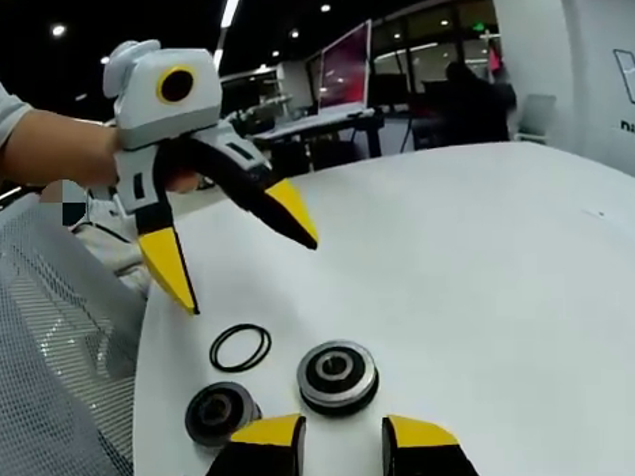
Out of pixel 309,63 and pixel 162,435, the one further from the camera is pixel 309,63.
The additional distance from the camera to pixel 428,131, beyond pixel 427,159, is 42 inches.
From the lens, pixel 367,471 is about 4 inches away.
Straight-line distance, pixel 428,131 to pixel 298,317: 70 inches.
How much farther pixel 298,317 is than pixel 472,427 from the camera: 4 inches.
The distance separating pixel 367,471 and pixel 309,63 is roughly 182 inches.
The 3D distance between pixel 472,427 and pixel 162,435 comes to 7 inches.
